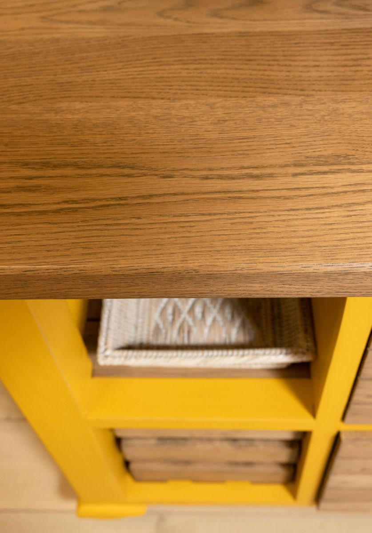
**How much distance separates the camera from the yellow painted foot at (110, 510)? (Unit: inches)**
Depth: 55.0 inches.

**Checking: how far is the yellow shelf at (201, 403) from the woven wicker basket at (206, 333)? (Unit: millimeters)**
It's about 118 millimeters.

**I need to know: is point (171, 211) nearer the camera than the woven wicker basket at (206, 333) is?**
Yes.

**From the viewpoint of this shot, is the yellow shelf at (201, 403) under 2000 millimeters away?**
Yes.

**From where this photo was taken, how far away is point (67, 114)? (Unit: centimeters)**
Depth: 92.7 centimeters.

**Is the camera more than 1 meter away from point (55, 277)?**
No.

